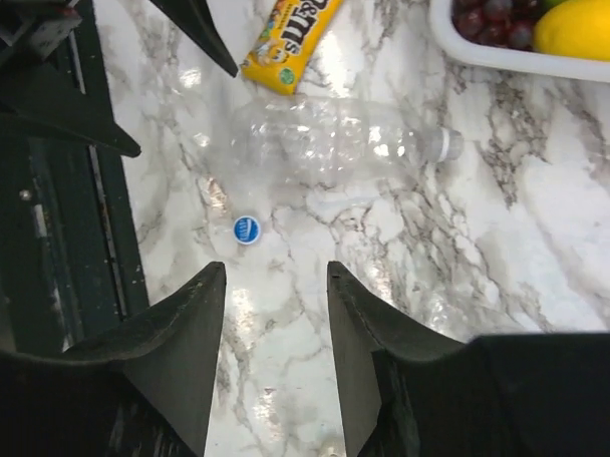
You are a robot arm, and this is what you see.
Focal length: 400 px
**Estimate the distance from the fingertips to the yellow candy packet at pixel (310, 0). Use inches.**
about 13 in

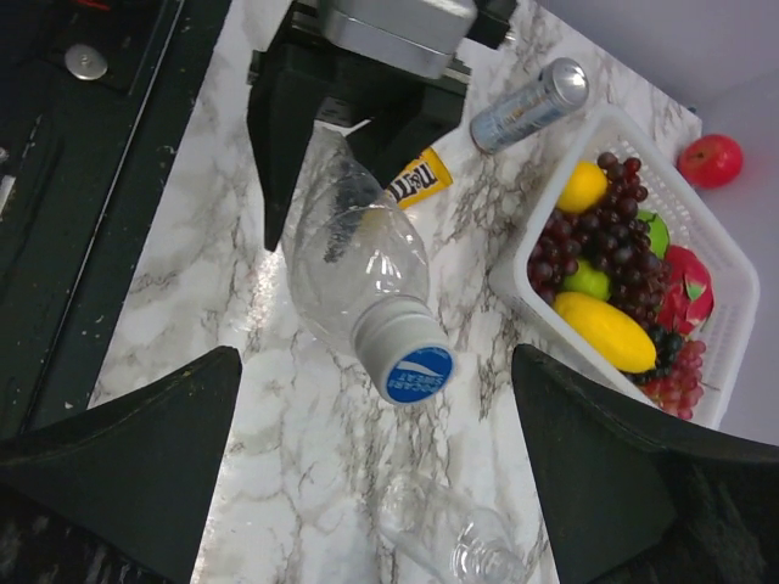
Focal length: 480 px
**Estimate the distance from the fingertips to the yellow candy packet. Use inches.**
about 16 in

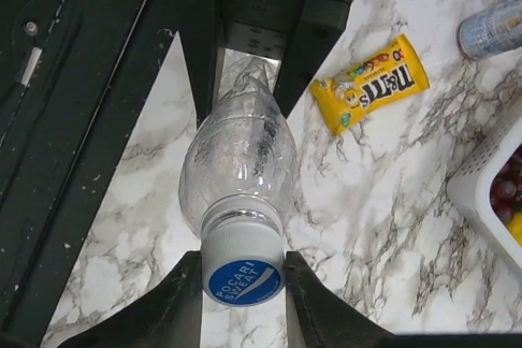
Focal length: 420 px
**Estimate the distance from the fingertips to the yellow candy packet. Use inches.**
about 15 in

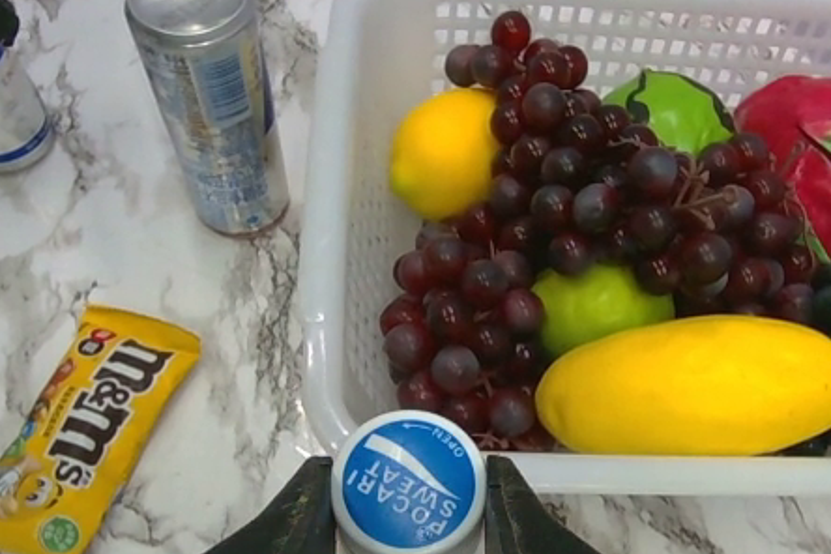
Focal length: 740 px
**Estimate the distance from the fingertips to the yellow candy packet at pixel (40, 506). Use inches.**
about 9 in

